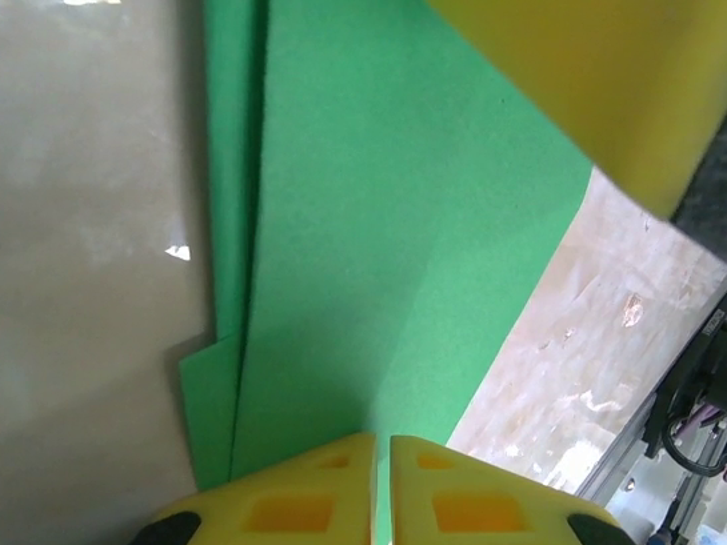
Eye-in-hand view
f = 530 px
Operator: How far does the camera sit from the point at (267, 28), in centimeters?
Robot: 5 cm
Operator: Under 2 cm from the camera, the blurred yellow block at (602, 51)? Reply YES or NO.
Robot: NO
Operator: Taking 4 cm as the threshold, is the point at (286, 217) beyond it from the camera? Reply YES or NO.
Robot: YES
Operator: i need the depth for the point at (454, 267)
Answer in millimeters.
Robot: 93 mm
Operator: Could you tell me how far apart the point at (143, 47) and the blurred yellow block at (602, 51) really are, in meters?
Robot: 0.04 m
